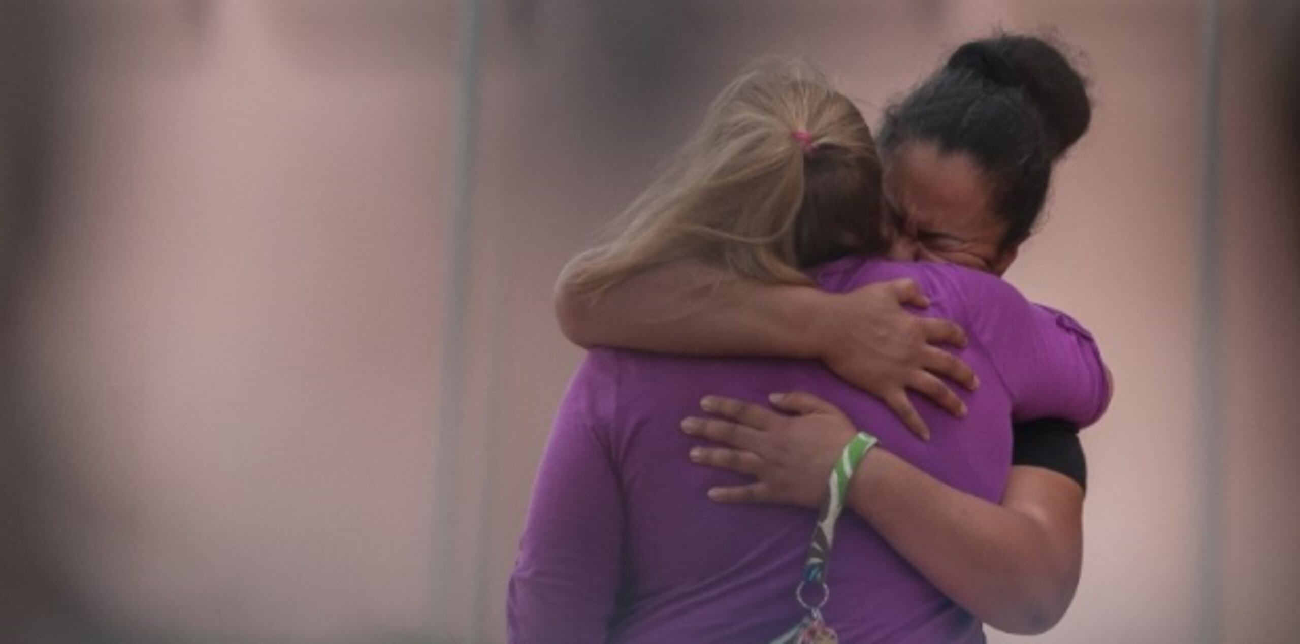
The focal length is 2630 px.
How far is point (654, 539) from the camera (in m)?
2.596
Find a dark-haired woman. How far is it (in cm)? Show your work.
Location: (884, 348)
Opposite edges: (889, 540), (957, 51)
Apparent span = sqrt((957 - 889)**2 + (540 - 51)**2) = 494 px
True span ~ 49.0 cm
Depth = focal length * true span / apparent span = 2630 * 49.0 / 494 = 260.9 cm
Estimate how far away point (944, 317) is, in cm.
260.4
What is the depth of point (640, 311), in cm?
260.1
